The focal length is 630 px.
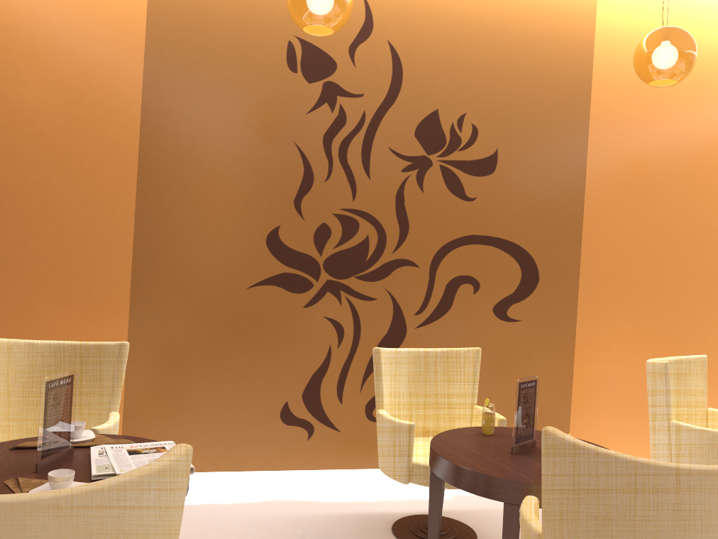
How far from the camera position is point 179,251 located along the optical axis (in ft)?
12.9

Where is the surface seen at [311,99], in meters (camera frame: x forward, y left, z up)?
(4.11, 0.31, 1.11)

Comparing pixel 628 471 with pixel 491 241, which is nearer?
pixel 628 471

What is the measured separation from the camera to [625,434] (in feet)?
15.5

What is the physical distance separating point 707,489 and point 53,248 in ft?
11.6

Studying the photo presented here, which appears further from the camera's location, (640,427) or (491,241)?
(640,427)

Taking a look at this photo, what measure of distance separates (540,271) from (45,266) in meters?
3.27

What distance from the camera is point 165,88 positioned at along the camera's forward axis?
3889 millimetres

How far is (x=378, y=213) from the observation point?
13.9 ft

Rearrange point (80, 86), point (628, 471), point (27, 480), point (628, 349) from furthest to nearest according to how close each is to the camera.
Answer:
point (628, 349) → point (80, 86) → point (27, 480) → point (628, 471)

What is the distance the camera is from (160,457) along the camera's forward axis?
4.74 feet

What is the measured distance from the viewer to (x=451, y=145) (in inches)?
171

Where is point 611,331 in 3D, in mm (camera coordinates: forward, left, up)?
(4678, -1877, -465)

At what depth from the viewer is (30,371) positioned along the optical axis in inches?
126

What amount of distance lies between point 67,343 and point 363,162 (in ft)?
6.93

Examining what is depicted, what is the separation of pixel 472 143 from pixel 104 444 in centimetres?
304

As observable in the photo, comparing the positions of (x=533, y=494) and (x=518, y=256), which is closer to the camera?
(x=533, y=494)

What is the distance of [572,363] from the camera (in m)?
4.61

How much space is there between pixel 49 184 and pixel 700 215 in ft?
15.1

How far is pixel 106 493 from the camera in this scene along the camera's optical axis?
1301mm

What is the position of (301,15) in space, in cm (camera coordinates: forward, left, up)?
(272, 25, 110)

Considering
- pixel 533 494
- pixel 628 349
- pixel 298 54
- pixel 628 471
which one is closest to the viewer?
pixel 628 471

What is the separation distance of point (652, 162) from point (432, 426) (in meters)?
2.65
